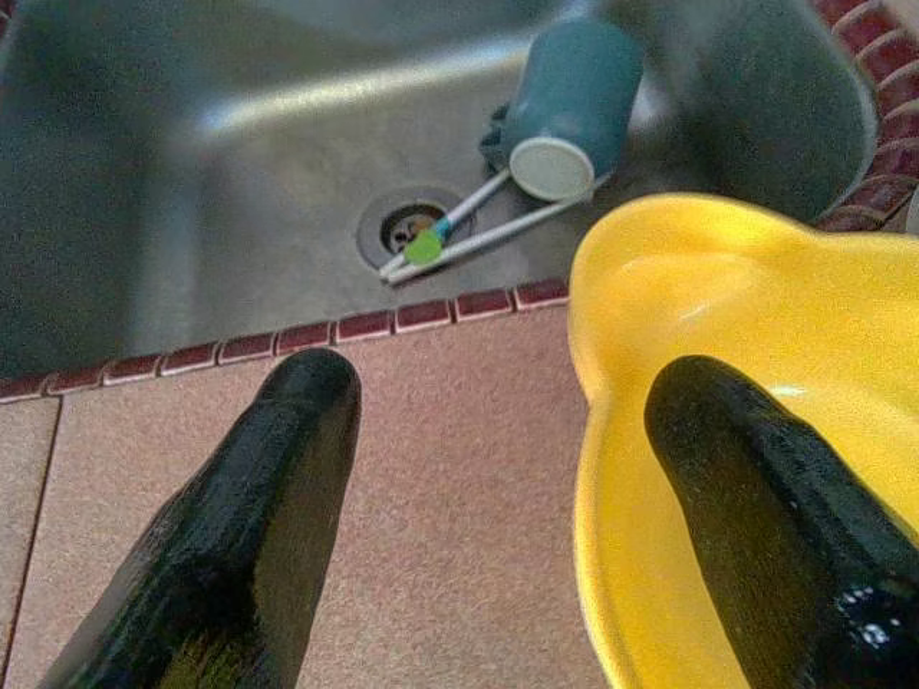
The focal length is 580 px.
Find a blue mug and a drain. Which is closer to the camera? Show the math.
Blue mug: at (560, 132), depth ~ 33.9 cm
Drain: at (399, 214), depth ~ 41.7 cm
Comparison: 33.9 < 41.7
Answer: blue mug
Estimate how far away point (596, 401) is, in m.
0.10
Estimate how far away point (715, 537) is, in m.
0.08
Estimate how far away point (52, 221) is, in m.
0.29
